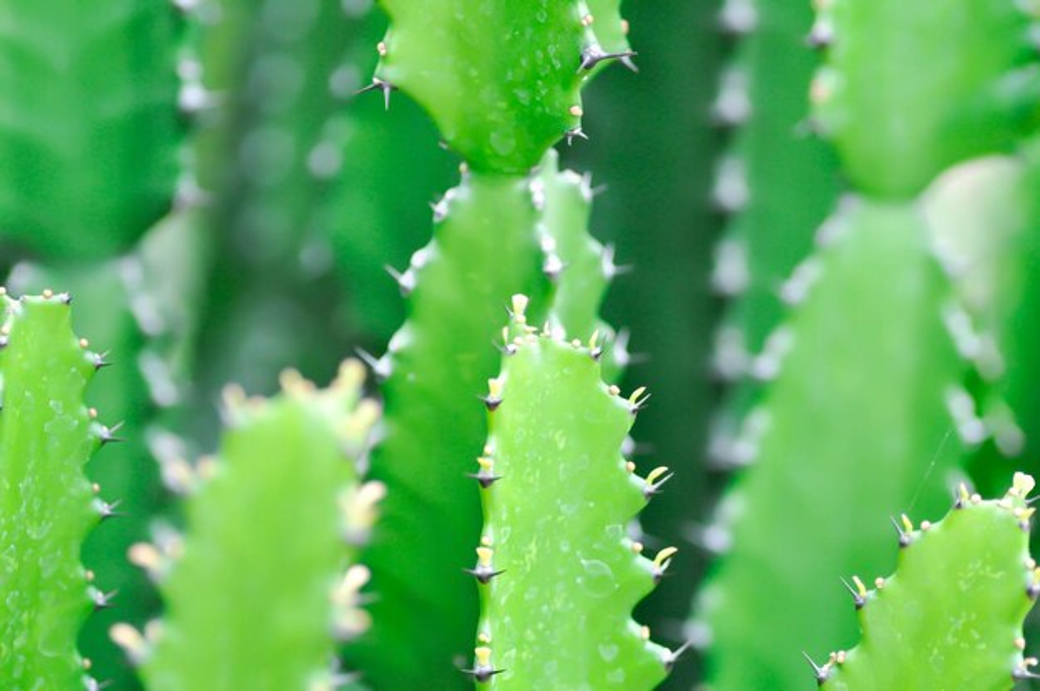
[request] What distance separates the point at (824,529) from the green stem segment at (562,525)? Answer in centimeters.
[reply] Roughly 20.8 cm.
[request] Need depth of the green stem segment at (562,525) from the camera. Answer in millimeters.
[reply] That's 657 mm.
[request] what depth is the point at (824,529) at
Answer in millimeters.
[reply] Approximately 841 mm.
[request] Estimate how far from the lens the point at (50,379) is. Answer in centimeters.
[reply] It's 66.6 cm away.
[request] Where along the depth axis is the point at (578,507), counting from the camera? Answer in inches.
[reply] That's 25.9 in.
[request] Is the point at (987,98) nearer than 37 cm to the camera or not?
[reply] nope
